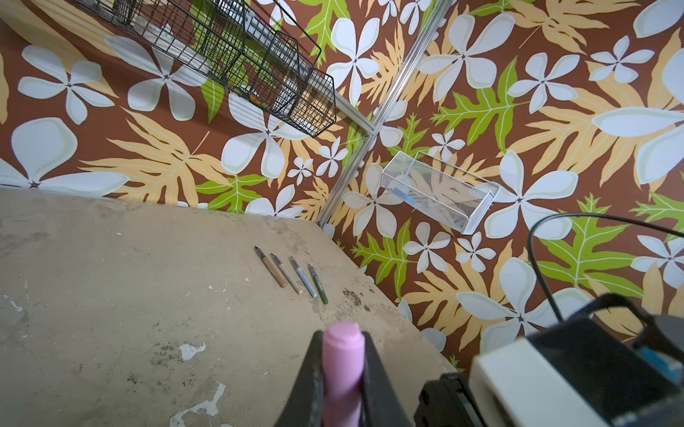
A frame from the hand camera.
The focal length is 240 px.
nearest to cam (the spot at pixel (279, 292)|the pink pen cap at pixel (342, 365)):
The pink pen cap at pixel (342, 365)
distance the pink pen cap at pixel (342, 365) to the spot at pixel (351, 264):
71.6 centimeters
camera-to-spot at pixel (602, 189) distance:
53.1 centimeters
